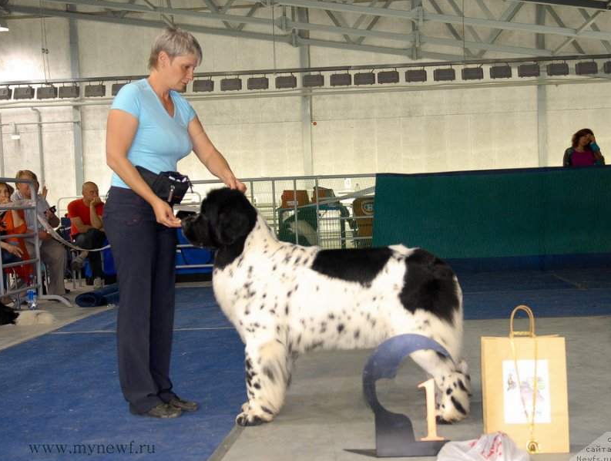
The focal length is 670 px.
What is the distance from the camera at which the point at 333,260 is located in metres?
3.21

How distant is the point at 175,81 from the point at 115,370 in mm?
2205

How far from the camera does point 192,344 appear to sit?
17.6 ft

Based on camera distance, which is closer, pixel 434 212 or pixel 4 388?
pixel 4 388

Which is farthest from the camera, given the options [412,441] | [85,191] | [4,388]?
[85,191]

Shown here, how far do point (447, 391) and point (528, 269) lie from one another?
6657 mm

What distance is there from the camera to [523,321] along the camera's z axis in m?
5.71

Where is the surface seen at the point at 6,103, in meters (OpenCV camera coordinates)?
(-9.21, -3.90, 20.66)

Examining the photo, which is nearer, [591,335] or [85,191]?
[591,335]

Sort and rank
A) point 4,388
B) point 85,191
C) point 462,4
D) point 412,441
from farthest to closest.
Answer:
point 462,4, point 85,191, point 4,388, point 412,441

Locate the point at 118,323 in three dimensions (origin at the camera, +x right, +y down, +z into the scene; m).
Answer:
(-0.96, 0.47, 3.43)

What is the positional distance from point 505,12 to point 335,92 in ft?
17.2

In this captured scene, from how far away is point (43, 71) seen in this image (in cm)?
2049

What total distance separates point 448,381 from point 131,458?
1.45m

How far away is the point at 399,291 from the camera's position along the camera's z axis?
306 cm

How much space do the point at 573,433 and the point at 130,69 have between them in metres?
19.3

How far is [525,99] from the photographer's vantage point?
64.1 feet

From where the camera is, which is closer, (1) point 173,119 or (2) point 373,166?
(1) point 173,119

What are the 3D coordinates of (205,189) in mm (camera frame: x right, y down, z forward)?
(-2588, -1065, 17341)

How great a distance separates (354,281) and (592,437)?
1.21m

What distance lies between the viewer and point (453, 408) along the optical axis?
3086 mm

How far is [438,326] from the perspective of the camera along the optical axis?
3.02 metres

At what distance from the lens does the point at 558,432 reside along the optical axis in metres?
2.67
